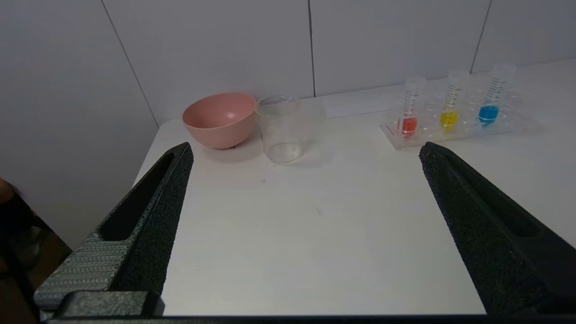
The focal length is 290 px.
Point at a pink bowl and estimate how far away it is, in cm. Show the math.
Position in the image: (218, 118)
Endpoints: (184, 123), (256, 119)
Size in pixels = √((256 - 184)² + (123 - 119)²) = 72 px
Actual size ≈ 14.1 cm
Depth = focal length × actual size / size in pixels = 290 × 14.1 / 72 = 56.8 cm
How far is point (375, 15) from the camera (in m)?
0.618
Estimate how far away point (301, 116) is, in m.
0.630
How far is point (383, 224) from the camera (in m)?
0.398
